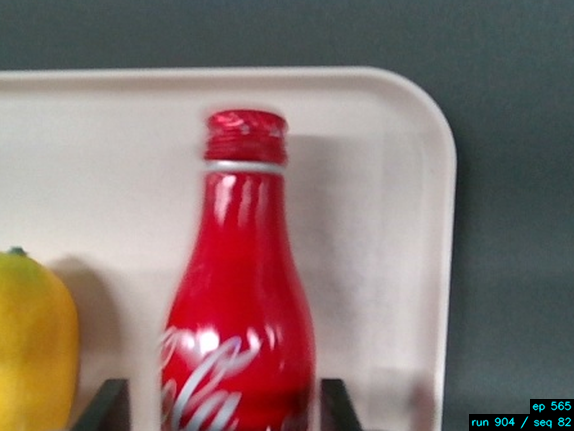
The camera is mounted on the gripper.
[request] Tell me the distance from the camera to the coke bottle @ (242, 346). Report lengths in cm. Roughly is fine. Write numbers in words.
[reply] Fourteen centimetres.
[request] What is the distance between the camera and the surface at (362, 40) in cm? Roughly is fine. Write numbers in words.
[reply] Twenty centimetres.
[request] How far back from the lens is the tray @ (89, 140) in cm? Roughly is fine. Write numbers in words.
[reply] Twenty-one centimetres.
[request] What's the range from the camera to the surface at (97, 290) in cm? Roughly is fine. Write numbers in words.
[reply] Twenty-one centimetres.
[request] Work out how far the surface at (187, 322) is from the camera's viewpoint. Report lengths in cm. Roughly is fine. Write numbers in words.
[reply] Fifteen centimetres.
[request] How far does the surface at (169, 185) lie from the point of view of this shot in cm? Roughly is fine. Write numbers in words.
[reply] Twenty-one centimetres.
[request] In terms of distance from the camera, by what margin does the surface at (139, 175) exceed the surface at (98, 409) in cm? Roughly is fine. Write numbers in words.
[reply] Nine centimetres.
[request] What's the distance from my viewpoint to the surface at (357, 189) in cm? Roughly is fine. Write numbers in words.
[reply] Twenty centimetres.
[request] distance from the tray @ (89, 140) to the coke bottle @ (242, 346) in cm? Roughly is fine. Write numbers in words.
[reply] Twelve centimetres.
